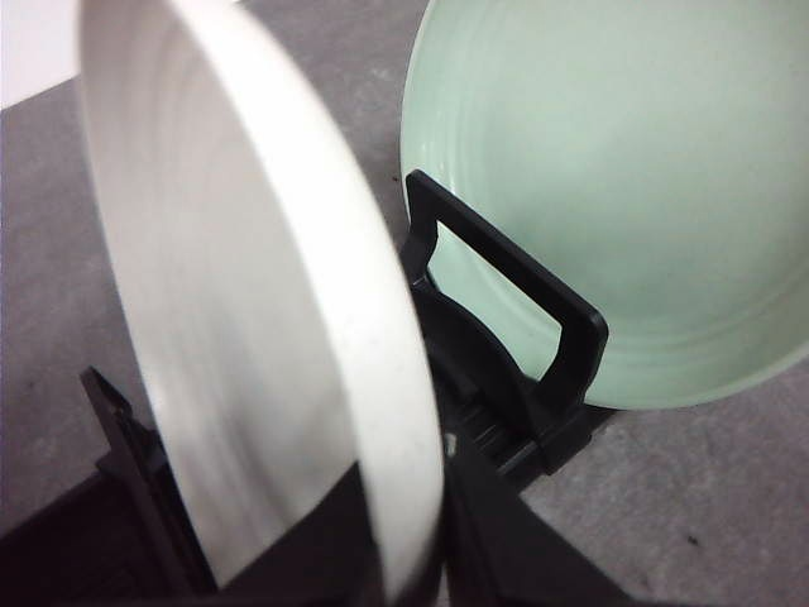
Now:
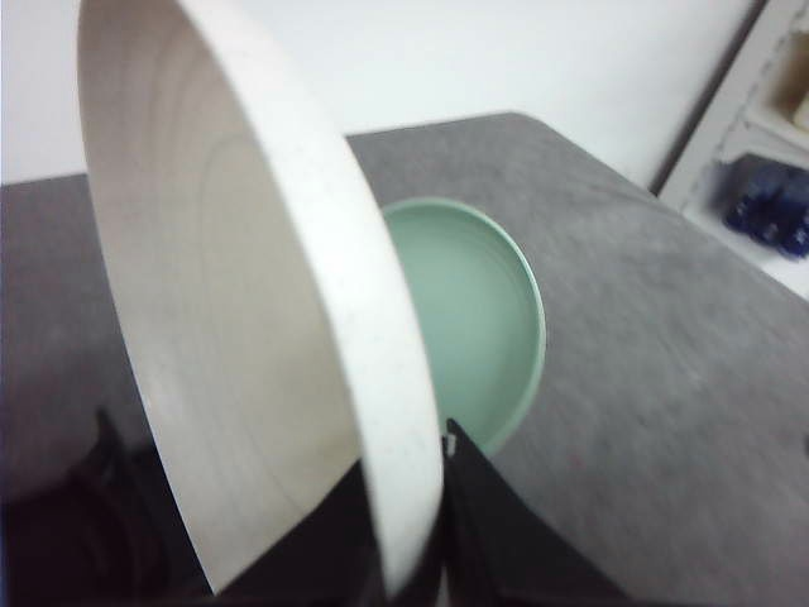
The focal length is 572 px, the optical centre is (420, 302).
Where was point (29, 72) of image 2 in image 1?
out of view
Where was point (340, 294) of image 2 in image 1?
moved
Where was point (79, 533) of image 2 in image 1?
[131, 560]
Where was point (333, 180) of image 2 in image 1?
moved
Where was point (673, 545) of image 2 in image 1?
out of view
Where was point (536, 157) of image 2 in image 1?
out of view
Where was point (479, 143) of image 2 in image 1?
out of view
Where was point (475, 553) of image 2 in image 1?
on the gripper
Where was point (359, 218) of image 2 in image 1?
moved
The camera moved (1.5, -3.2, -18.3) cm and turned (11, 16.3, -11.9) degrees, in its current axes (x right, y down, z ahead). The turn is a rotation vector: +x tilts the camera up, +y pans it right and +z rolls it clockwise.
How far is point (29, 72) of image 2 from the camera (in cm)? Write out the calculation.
Match in image 1: out of view, so can't triangulate
Depth ≈ 54.4 cm
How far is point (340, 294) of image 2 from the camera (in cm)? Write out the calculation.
Match in image 1: it moved, so can't triangulate
Depth ≈ 7.2 cm
